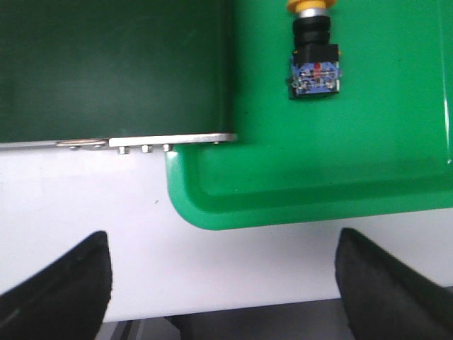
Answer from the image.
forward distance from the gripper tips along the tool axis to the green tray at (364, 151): 0.19 metres
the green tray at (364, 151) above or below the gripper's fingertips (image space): above
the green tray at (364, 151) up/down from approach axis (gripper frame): down: 0.03 metres
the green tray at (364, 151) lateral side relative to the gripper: right
